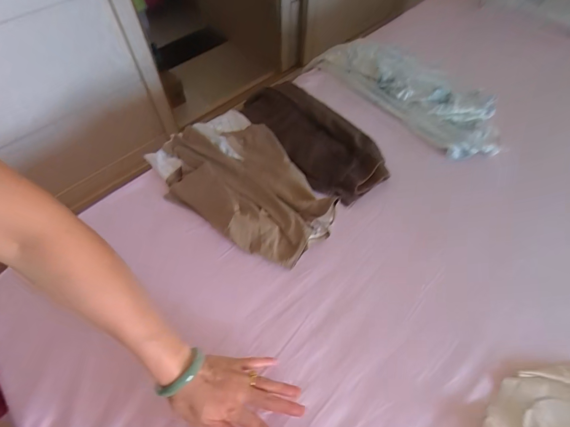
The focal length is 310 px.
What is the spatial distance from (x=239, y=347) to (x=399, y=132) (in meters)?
0.61

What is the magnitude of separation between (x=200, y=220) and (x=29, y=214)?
342 mm

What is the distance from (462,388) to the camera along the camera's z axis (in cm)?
46.1

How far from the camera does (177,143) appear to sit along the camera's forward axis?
0.69 metres

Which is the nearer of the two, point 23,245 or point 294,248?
point 23,245

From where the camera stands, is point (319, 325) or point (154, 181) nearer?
point (319, 325)

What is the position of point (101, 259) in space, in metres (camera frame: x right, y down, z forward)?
(-0.186, 0.046, 0.316)

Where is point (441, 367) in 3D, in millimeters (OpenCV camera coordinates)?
(241, 239, 481)

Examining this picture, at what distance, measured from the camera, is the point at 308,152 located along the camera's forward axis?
0.68m

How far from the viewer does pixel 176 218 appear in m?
0.61

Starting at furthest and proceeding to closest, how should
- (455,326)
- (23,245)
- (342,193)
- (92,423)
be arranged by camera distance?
(342,193) → (455,326) → (92,423) → (23,245)

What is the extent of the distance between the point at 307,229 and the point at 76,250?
36.5cm

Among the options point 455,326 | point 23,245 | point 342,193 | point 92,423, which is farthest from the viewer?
point 342,193

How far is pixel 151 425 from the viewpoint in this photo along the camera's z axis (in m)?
0.44

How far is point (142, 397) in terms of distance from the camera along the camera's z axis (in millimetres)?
458

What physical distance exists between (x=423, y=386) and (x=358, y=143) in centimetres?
46.0

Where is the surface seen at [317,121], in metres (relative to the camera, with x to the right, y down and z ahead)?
(0.074, -0.212, 0.719)

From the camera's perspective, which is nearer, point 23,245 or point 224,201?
point 23,245

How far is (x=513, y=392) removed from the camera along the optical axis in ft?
1.48

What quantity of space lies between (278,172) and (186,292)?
0.29m

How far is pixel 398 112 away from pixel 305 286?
0.51 metres

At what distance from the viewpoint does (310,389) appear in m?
0.46

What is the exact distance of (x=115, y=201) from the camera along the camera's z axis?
629 mm
